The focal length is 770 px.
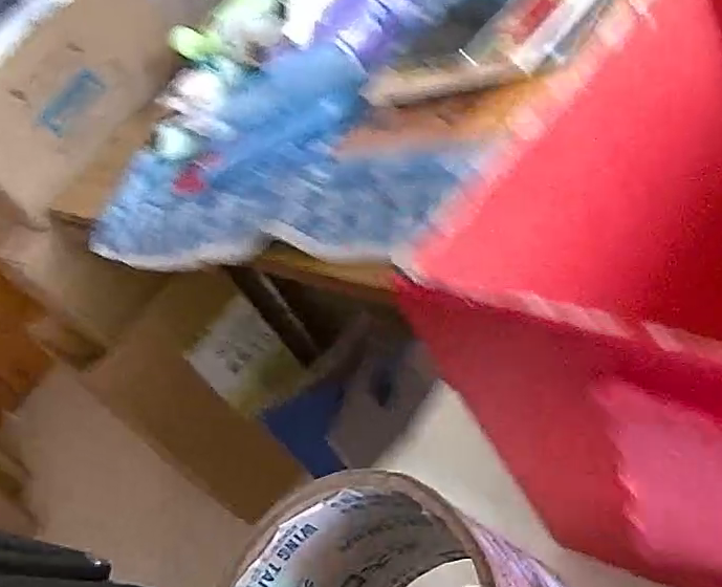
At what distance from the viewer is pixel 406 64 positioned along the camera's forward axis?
0.571m

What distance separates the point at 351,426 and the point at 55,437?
1.649 m

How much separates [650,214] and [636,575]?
0.125 metres

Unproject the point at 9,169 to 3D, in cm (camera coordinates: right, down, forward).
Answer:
(-52.3, -19.6, 107.2)

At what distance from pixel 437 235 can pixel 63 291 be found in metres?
1.121

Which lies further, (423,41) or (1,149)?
(1,149)

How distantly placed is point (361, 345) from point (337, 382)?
5.9 cm

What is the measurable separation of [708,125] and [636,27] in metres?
0.067

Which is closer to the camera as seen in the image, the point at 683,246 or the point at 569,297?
the point at 569,297

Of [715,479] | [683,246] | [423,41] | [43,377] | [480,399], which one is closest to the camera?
[715,479]

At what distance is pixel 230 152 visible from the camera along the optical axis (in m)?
0.710

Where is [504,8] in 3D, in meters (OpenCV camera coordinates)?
(0.099, -0.218, 0.562)

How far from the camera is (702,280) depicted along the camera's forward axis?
0.297 meters

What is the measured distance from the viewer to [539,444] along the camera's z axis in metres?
0.190

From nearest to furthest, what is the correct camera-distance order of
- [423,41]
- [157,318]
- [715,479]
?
[715,479] < [423,41] < [157,318]

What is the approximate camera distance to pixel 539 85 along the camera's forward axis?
495 mm

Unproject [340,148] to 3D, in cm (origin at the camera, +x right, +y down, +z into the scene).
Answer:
(-1.8, -11.2, 60.4)

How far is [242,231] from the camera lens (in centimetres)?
60.6

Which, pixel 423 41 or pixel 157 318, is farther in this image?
pixel 157 318

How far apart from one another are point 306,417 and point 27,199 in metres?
0.541

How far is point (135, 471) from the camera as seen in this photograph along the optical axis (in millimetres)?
1911

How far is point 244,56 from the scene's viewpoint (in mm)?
881

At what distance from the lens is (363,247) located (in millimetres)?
498
